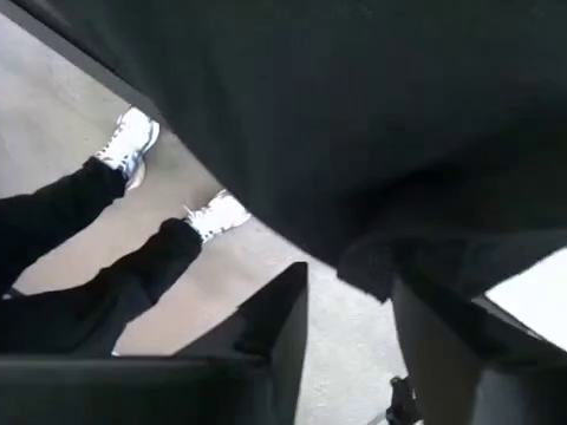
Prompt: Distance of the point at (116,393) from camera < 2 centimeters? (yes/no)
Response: no

